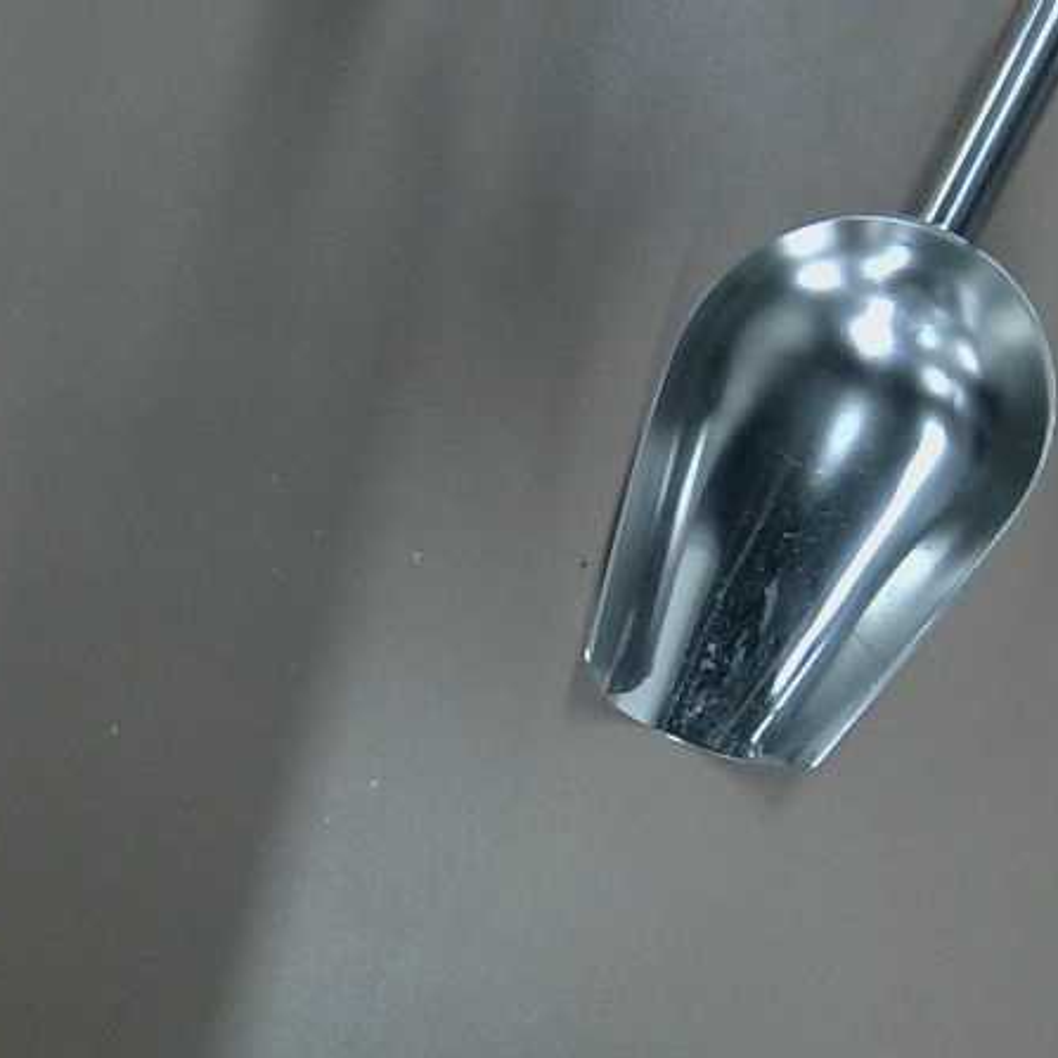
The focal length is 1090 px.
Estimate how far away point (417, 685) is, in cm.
30.1
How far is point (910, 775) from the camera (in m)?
0.317
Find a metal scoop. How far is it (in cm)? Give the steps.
Pixel: (853, 420)
Opposite edges: (703, 301), (1048, 431)
Size in pixels = √((1048 - 703)² + (431 - 301)²) = 369 px
Actual size ≈ 9.1 cm
Depth = focal length · actual size / size in pixels = 1090 · 9.1 / 369 = 26.9 cm
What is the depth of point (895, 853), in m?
0.318
